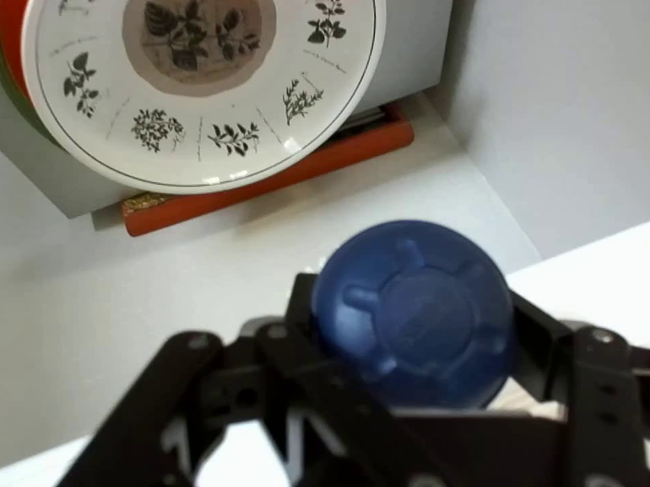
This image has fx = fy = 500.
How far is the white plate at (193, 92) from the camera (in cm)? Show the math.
Actual span ~ 33.6 cm
Opposite edges: (30, 97), (361, 97)
Apparent span = 361 - 30 = 331 px
Distance from the camera = focal length * actual span / apparent span = 500 * 33.6 / 331 = 50.8 cm
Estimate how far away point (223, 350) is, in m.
0.12
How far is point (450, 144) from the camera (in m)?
0.76
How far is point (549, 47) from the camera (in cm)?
53.2
